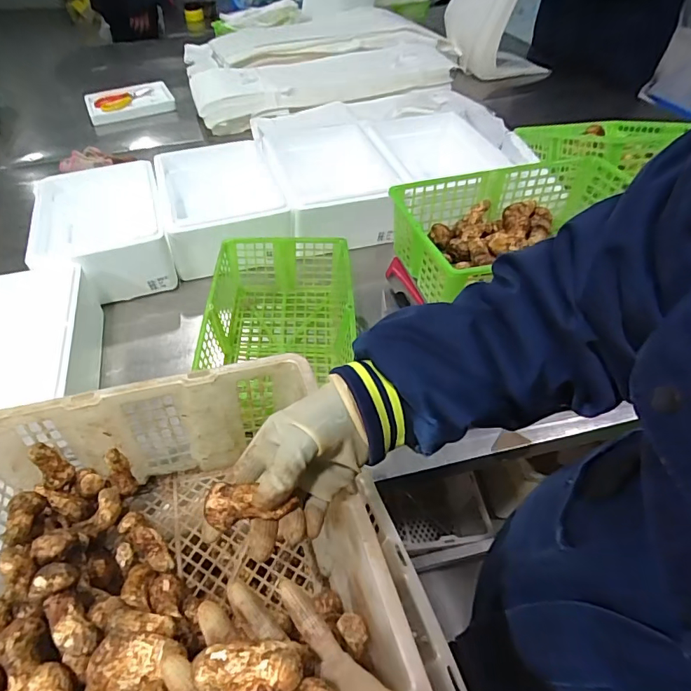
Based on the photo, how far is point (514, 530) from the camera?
0.494m

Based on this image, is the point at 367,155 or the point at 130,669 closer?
the point at 130,669

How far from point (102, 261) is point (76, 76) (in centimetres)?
112.5

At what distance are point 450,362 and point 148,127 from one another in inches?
49.35

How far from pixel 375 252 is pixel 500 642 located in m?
0.700

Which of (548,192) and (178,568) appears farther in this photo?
(548,192)

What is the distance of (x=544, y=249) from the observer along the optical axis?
0.383 meters

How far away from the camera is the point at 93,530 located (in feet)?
1.416

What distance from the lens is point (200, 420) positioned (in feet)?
1.569

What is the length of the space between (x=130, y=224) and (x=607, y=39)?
1.397 meters

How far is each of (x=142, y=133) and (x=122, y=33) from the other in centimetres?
108.3

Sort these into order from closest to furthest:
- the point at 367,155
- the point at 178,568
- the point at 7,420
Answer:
the point at 7,420, the point at 178,568, the point at 367,155

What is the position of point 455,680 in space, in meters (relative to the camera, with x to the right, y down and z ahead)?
(0.100, 0.316, 0.434)

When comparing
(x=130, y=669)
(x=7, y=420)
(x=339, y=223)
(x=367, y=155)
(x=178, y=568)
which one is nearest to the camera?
(x=130, y=669)

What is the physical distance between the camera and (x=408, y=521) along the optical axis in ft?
4.208

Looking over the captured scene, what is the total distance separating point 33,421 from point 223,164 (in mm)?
695

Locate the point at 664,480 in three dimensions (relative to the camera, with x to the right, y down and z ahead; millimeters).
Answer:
(145, 63, 231)

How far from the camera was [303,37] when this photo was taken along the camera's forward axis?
4.339 ft

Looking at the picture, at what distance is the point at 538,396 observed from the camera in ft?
1.187

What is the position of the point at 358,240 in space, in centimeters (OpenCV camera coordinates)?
(1.8, -21.0, 89.9)

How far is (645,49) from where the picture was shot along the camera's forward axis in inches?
54.36

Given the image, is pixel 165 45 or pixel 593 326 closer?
pixel 593 326

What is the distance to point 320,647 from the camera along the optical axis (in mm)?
297
